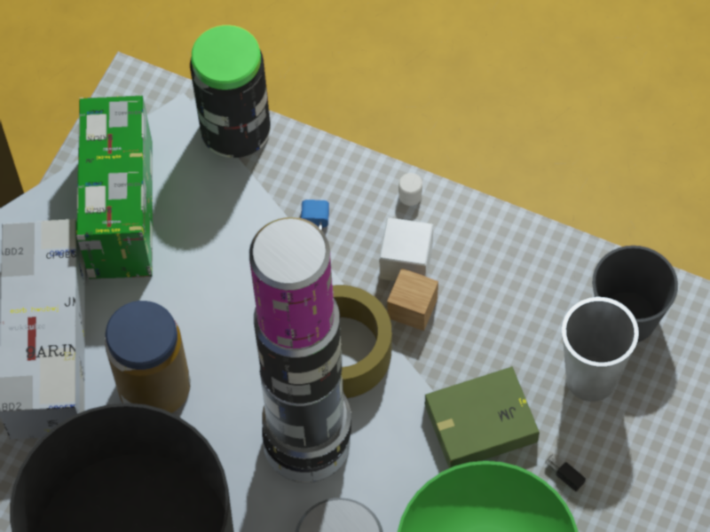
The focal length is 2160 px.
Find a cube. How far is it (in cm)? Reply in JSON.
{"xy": [413, 299], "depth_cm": 213.0}
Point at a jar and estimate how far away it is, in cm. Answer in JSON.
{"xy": [147, 355], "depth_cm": 200.9}
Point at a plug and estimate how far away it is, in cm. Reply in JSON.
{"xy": [316, 212], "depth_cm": 219.8}
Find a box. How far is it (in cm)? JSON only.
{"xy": [41, 326], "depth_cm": 209.0}
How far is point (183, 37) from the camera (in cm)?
314.4
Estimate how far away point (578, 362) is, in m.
2.029
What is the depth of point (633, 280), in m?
2.152
